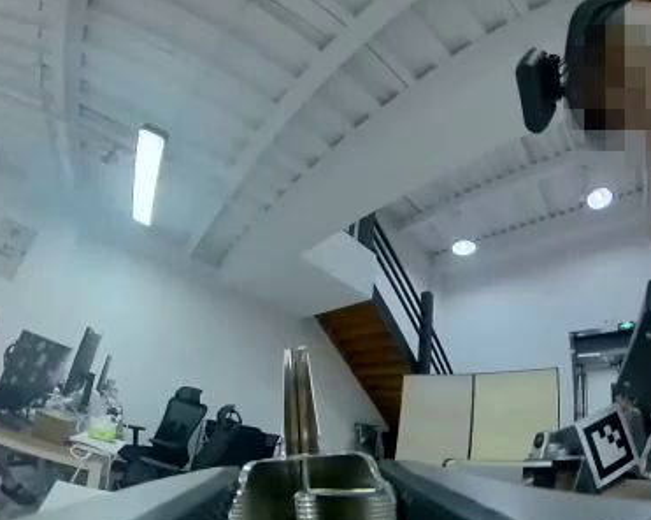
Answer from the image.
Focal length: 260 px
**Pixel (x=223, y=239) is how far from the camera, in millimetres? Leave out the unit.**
3717

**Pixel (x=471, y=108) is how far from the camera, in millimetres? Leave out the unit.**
1377

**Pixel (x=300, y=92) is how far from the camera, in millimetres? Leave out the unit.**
1704

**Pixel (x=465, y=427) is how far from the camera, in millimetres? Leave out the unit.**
2606

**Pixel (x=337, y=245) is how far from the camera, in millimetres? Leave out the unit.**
3425

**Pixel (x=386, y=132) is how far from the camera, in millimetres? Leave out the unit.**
1749

